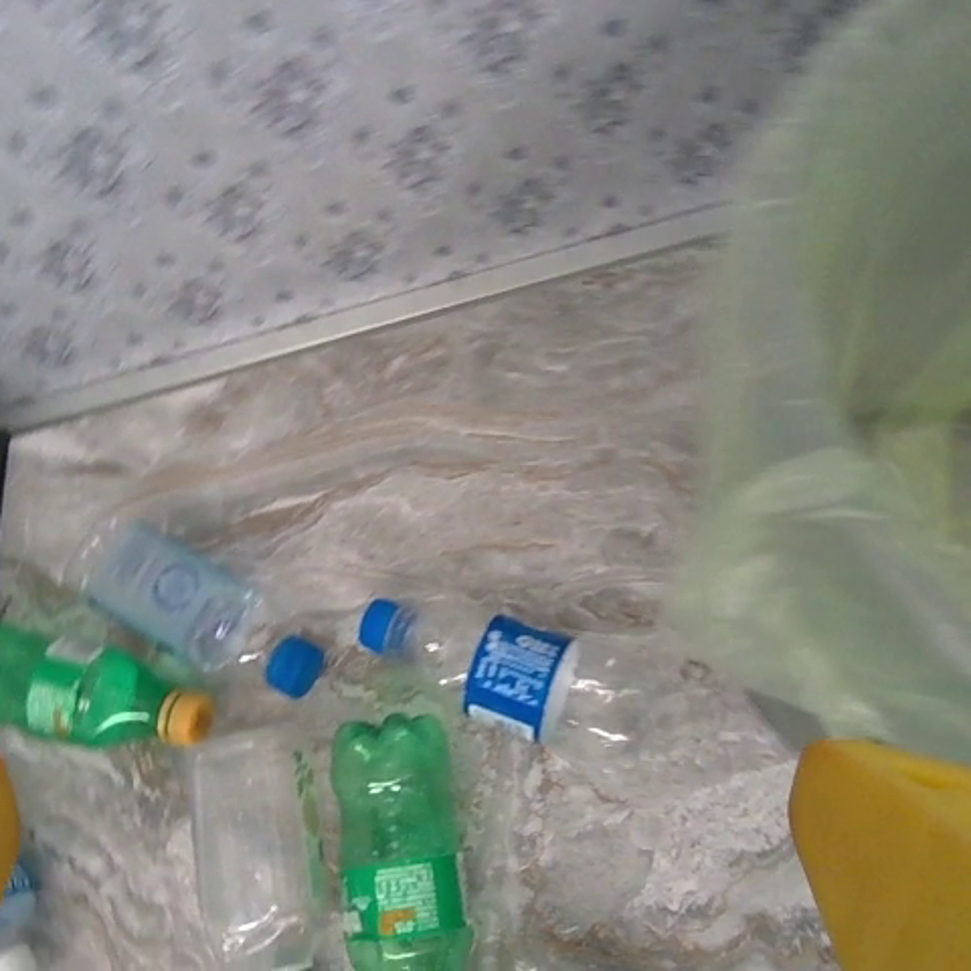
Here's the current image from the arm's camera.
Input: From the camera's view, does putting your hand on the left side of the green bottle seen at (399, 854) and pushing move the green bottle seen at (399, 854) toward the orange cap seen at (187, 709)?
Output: No
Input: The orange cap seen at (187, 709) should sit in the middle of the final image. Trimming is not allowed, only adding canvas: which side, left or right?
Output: Left
